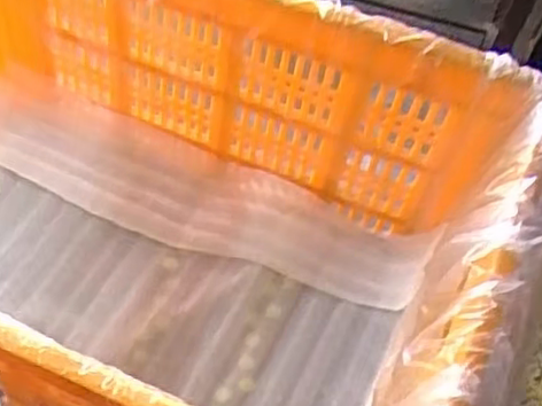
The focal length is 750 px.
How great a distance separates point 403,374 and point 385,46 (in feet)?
0.793

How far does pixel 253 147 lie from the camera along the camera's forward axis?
0.715 meters

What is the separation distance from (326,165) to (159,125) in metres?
0.176

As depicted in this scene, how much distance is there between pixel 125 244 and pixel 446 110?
0.290m

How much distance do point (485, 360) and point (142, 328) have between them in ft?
1.010

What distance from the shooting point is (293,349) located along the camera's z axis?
0.636 meters

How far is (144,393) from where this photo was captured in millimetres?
384

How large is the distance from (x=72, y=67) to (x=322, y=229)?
292 mm

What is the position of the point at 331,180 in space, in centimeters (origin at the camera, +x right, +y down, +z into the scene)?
(5.1, -1.8, 70.6)

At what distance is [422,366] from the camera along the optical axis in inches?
17.70

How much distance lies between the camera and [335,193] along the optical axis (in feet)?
2.345

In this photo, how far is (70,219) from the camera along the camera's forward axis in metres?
0.683

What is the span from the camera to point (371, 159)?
67.3cm

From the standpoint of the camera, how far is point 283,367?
626 mm

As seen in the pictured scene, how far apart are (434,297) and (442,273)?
17 millimetres

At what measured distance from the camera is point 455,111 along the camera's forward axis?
602mm

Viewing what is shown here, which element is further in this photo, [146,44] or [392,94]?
[146,44]

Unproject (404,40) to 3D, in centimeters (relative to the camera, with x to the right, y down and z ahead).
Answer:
(9.1, -11.2, 57.1)

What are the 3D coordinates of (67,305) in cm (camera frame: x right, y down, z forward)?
(-18.0, 9.0, 64.0)

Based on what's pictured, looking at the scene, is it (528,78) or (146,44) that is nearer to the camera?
(528,78)
